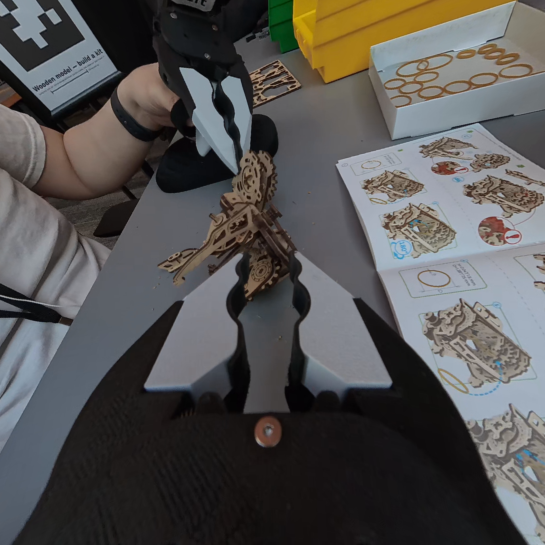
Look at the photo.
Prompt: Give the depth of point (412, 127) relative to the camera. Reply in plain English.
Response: Estimated at 24.4 cm.

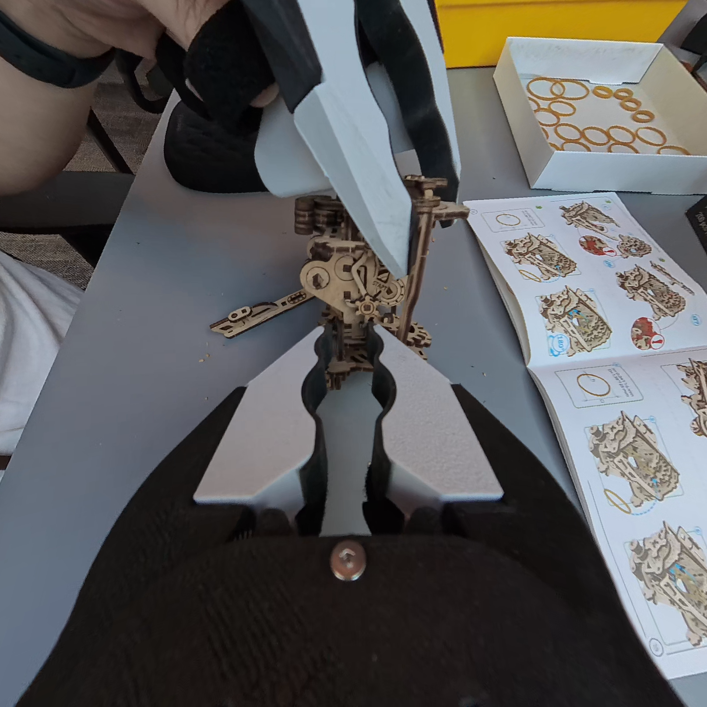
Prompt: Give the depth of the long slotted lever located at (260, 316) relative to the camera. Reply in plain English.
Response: Estimated at 19.9 cm.

